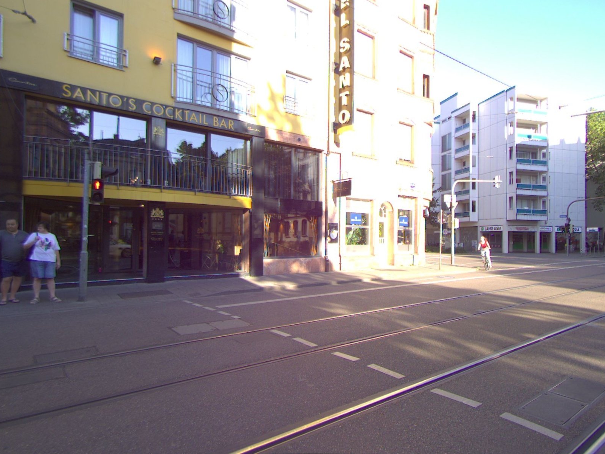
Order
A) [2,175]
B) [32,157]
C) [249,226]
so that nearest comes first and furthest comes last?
[2,175] < [32,157] < [249,226]

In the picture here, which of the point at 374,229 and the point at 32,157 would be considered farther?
the point at 374,229

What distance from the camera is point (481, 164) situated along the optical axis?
151ft

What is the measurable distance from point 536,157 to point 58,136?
46800mm

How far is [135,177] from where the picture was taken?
1111 centimetres

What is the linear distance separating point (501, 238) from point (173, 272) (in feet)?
134

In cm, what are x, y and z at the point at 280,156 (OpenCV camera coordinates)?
(-85, -268, 1481)

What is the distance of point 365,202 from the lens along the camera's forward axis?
703 inches

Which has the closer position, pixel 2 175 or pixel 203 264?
pixel 2 175

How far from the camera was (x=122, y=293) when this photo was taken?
9.59 m

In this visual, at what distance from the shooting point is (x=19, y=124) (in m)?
9.69

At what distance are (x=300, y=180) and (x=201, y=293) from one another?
699cm

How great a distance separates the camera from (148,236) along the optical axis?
11.4 metres

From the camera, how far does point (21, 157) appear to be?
10.1 metres

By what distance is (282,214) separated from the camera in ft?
58.4

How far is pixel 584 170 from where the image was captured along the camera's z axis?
1936 inches

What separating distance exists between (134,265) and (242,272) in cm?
383

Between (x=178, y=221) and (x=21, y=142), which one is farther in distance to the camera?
(x=178, y=221)

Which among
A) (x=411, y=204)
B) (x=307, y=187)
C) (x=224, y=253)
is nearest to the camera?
(x=307, y=187)

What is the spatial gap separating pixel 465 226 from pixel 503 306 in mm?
44932

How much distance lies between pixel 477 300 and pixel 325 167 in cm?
873

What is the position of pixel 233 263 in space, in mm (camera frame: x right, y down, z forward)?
(-2560, 1300, 13898)

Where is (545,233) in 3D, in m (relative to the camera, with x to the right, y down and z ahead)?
(32.96, 0.86, 49.31)
